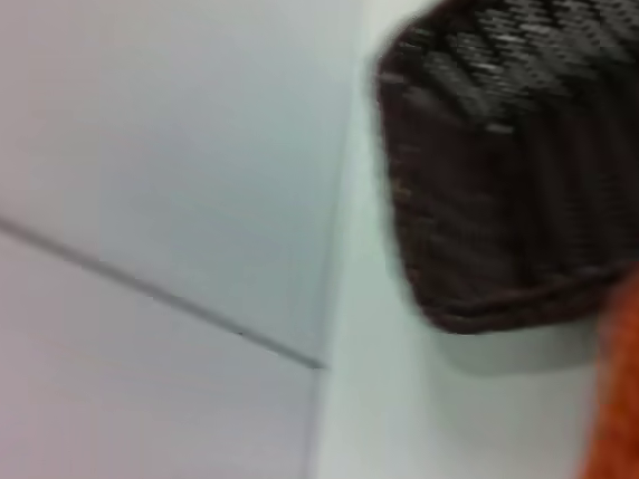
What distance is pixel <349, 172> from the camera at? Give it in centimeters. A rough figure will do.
60

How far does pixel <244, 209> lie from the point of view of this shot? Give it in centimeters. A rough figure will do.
50

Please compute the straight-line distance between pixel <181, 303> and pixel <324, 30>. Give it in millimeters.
313

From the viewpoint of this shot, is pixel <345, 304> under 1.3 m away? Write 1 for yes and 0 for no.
1

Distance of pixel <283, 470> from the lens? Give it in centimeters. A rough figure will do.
47

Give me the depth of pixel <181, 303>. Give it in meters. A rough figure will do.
0.44

